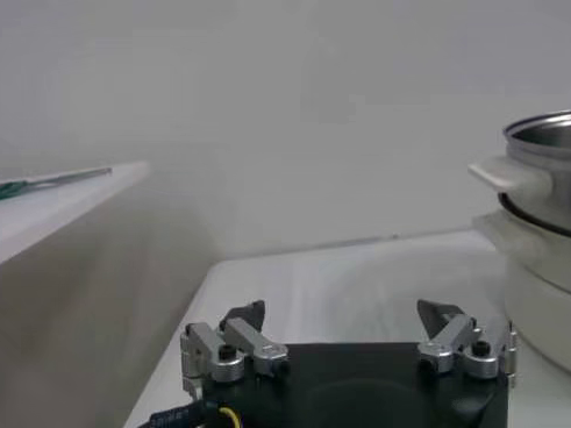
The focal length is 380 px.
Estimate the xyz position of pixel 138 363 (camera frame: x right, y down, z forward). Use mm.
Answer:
(-304, 312, 823)

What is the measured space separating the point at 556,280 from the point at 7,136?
80.9 centimetres

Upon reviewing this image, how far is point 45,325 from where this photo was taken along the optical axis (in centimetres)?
80.2

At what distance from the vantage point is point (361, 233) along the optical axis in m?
0.702

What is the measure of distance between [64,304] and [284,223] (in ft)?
1.521

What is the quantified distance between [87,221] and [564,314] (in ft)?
2.397

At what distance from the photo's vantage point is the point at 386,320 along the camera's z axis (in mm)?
475

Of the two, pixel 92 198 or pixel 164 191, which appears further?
pixel 164 191

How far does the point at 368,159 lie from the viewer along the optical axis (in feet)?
2.151

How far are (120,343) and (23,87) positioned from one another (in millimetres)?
498

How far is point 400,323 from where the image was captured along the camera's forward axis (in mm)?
462

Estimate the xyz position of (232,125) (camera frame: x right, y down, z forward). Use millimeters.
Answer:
(-87, -148, 649)

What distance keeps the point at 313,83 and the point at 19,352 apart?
79.7 cm

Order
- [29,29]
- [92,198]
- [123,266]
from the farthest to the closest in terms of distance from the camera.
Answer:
1. [123,266]
2. [29,29]
3. [92,198]

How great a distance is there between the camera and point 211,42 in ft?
1.993

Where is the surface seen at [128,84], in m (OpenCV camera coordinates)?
(-0.249, -0.207, 0.636)

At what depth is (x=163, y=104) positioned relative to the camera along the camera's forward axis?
0.643 meters

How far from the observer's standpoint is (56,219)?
374 millimetres

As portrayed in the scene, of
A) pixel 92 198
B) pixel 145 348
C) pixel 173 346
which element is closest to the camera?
pixel 92 198

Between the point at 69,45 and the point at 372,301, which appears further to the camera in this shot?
the point at 69,45

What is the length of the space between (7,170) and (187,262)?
0.336 meters

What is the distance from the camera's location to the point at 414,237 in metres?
0.690

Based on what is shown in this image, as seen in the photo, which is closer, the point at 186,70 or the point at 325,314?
the point at 325,314
